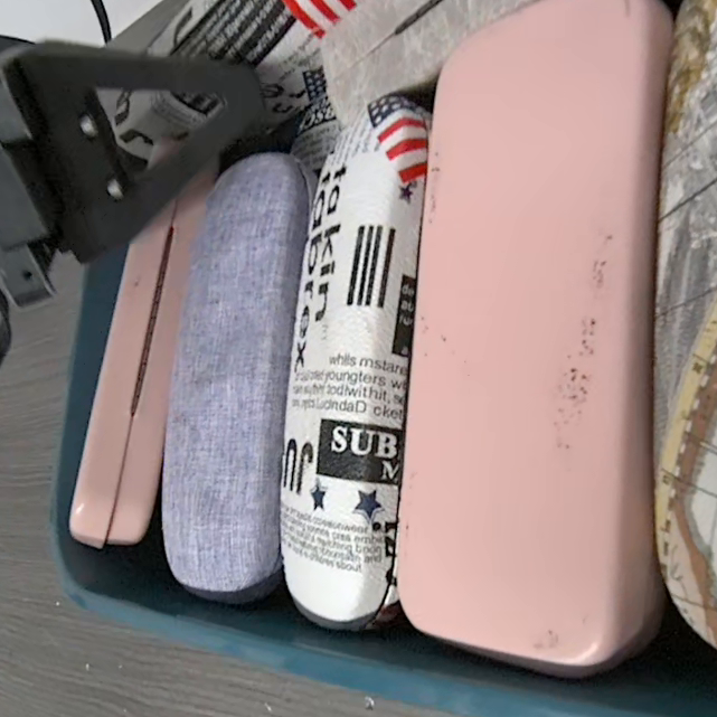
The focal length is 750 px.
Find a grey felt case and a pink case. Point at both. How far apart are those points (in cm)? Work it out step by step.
Grey felt case: pixel (228, 366), depth: about 27.8 cm
Pink case: pixel (527, 562), depth: about 18.3 cm
Gap in the image plane: about 10.8 cm
Depth gap = 27.8 - 18.3 = 9.5 cm
Distance = sqrt(gap in the image plane^2 + depth gap^2) = sqrt(10.8^2 + 9.5^2) = 14.4 cm
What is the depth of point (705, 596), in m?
0.157
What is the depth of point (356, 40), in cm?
25.7
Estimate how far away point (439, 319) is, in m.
0.210
